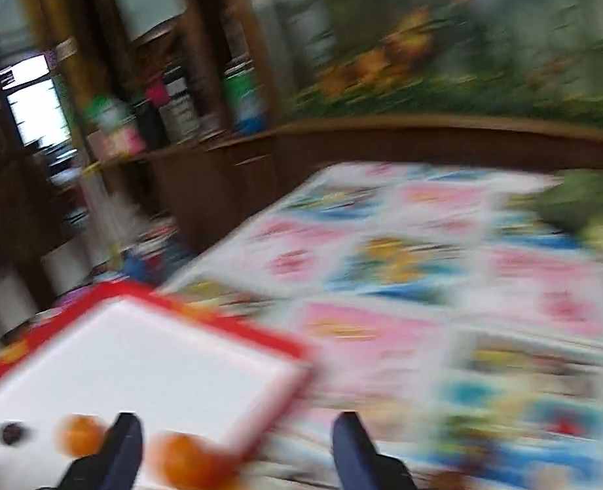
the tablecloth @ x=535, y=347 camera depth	26.6cm.
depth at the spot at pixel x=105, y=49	188.1cm.
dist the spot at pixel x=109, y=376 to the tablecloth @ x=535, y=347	34.7cm.
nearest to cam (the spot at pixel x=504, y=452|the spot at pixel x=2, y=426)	The spot at pixel x=504, y=452.
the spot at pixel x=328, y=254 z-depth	45.3cm.
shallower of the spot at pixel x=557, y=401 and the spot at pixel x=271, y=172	The spot at pixel x=557, y=401.
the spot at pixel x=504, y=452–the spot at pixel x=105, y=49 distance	239.9cm.
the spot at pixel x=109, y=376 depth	29.6cm.
